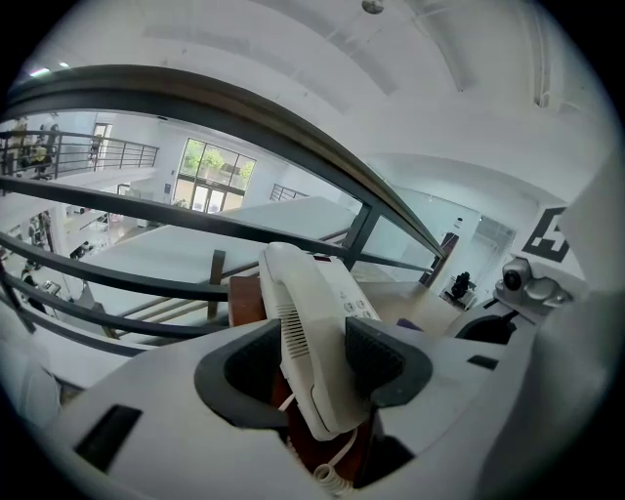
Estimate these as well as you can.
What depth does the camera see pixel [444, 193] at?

11.1 feet

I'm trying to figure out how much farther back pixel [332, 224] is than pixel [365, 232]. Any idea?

7.4 feet

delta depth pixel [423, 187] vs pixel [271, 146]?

12.0 feet

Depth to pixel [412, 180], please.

13.0 feet

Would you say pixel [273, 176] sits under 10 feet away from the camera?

no

